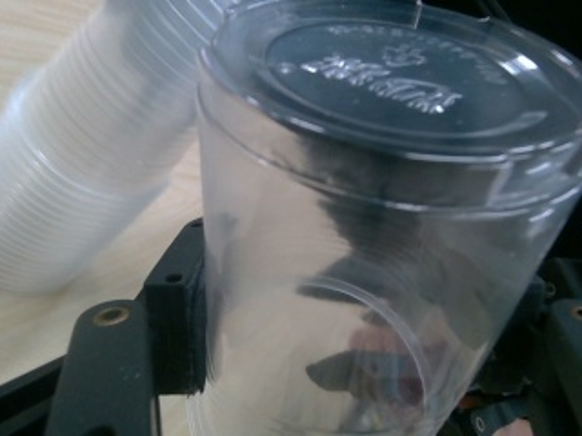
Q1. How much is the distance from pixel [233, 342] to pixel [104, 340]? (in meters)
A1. From pixel [233, 342] to pixel [104, 340] it is 0.022 m.

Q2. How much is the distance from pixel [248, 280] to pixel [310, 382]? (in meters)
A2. From pixel [248, 280] to pixel [310, 382] it is 0.022 m.

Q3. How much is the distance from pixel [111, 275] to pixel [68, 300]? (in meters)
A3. From pixel [111, 275] to pixel [68, 300] it is 0.032 m.

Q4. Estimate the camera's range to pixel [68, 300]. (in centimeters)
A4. The z-distance from the camera to pixel [68, 300] is 21.3 cm.

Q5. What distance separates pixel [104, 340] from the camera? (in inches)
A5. Pixel [104, 340] appears at a camera distance of 2.5 in.

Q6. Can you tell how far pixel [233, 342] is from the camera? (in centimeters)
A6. Seen from the camera, pixel [233, 342] lies at a depth of 7.3 cm.

